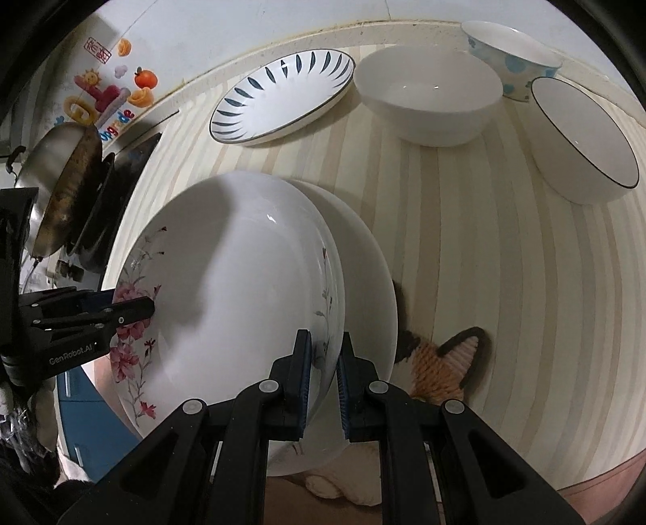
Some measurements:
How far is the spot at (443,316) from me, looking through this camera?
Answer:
about 147 mm
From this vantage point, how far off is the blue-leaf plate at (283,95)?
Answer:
about 259 mm
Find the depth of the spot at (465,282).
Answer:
about 148 mm
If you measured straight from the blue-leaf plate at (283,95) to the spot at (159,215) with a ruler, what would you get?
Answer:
about 225 mm
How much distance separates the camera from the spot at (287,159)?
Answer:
about 222 mm
